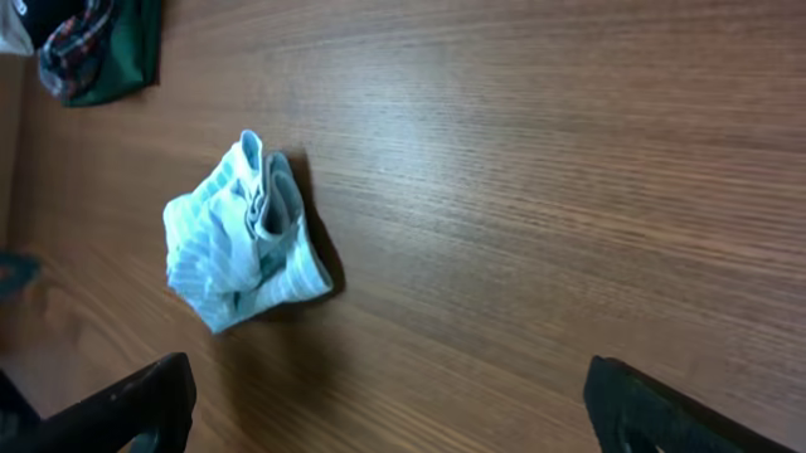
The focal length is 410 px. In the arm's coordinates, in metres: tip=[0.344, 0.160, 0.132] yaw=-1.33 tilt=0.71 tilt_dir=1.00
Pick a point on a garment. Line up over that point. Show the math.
Garment: at (244, 266)
Going straight down, the gripper lands at: (536, 306)
Gap right in the image ≈ -0.200 m
Gap up in the image ≈ 0.018 m
Image right, in the arm's axes = (cos(yaw), sin(yaw)) = (cos(-1.33), sin(-1.33)) = (0.238, -0.971)
Image up, in the arm's axes = (-sin(yaw), cos(yaw)) = (0.971, 0.238)
Move = gap right · image right + gap up · image up = -0.200 · (0.238, -0.971) + 0.018 · (0.971, 0.238) = (-0.030, 0.198) m
Goal = tip + move = (0.344, 0.160) + (-0.030, 0.198) = (0.314, 0.358) m
Length of the move = √((-0.030)² + 0.198²) = 0.200 m
Lined up before moving (within 0.02 m)? 0.200 ≥ 0.02, so no
